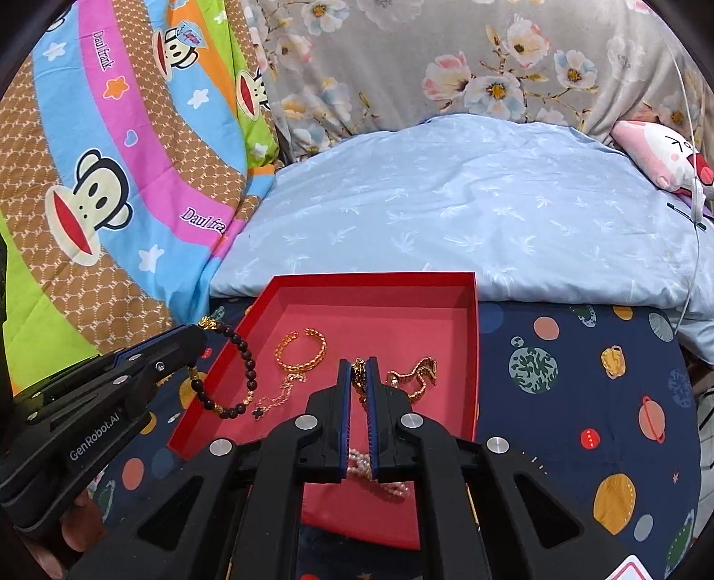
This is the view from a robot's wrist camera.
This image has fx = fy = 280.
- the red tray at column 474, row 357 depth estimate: 20 centimeters
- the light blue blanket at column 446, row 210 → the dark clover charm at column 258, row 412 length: 37 centimeters
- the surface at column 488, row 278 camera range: 27 centimeters
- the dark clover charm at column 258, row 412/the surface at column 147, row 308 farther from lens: the surface at column 147, row 308
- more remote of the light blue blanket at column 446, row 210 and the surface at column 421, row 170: the surface at column 421, row 170
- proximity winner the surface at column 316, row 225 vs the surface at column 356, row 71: the surface at column 316, row 225
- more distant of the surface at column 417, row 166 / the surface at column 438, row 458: the surface at column 417, row 166
